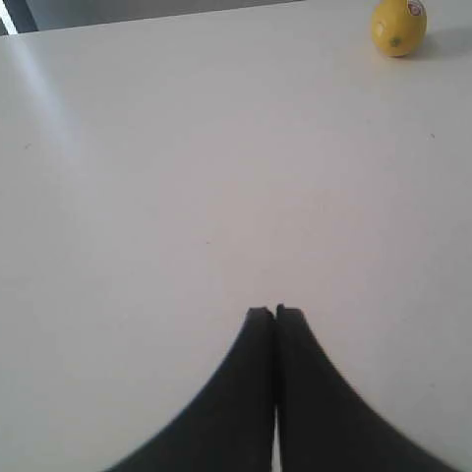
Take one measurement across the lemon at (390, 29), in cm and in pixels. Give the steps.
Physical size ~ 5.3 cm
Edge pixels: (371, 29), (426, 29)
Apparent size = 426 - 371 = 55 px
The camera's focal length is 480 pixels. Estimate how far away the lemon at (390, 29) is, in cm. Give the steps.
Distance = focal length * physical size / apparent size = 480 * 5.3 / 55 = 46.3 cm
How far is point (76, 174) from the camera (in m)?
0.414
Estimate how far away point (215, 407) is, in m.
0.075
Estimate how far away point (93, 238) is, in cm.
34.8
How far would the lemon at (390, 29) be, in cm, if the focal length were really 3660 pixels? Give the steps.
Distance = focal length * physical size / apparent size = 3660 * 5.3 / 55 = 352.7 cm
